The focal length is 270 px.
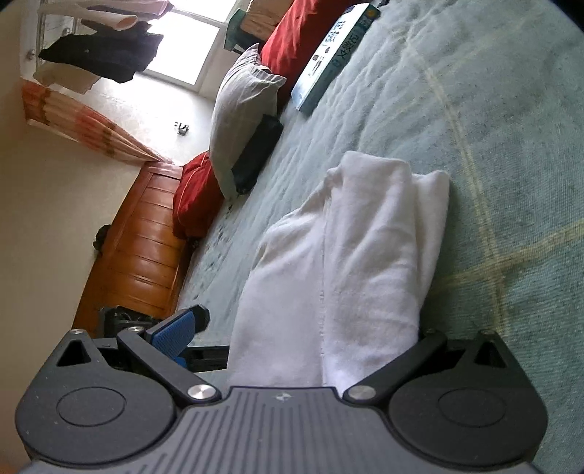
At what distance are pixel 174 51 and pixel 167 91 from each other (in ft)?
1.432

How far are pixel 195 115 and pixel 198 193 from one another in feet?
5.390

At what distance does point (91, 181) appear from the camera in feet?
4.933

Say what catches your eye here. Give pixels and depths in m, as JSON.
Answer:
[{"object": "blanket", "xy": [492, 146], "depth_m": 0.108}, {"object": "book", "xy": [332, 55], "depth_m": 0.386}]

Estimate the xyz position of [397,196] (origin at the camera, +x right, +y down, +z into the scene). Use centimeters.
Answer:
(5.1, -2.5, 11.4)

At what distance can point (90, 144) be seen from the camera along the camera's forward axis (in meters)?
1.529

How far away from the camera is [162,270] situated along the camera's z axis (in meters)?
1.448

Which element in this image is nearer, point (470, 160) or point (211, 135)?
point (470, 160)

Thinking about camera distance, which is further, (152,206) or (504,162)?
(152,206)

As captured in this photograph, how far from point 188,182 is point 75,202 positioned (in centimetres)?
90.4

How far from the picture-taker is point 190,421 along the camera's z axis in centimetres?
4.6

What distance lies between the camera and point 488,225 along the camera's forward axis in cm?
10.3

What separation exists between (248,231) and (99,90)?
2.563m

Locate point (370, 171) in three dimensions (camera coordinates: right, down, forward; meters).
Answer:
(0.045, -0.041, 0.131)

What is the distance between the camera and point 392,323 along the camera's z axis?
0.093 meters

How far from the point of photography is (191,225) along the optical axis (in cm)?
126.0

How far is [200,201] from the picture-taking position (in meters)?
1.121

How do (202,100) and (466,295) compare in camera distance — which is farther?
(202,100)
